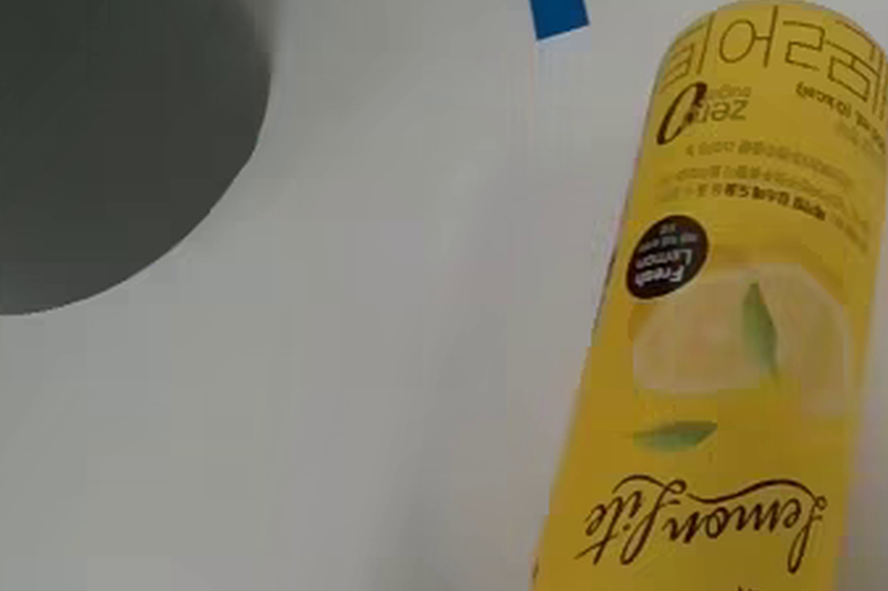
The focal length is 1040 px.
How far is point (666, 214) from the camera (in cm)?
23.3
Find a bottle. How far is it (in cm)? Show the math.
Location: (734, 392)
Edge pixels: (567, 430), (849, 480)
Span in pixels = sqrt((849 - 567)^2 + (480 - 430)^2) = 286 px
True span ≈ 6.0 cm
Distance from the camera = focal length * true span / span in pixels = 1040 * 6.0 / 286 = 21.8 cm
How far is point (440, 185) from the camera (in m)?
0.336
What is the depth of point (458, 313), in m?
0.311
